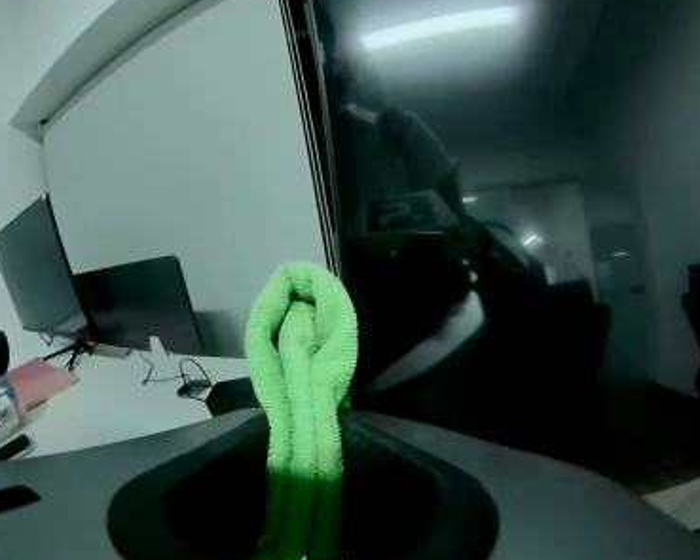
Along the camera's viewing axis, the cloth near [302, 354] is 9.4 cm out.
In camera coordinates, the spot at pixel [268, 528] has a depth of 8.1 cm.
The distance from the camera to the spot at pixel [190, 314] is 57.5 cm.
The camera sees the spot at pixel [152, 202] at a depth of 74.9 cm.
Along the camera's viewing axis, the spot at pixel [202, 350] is 60.3 cm out.
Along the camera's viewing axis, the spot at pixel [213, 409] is 36.2 cm out.
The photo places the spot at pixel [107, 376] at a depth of 54.8 cm.
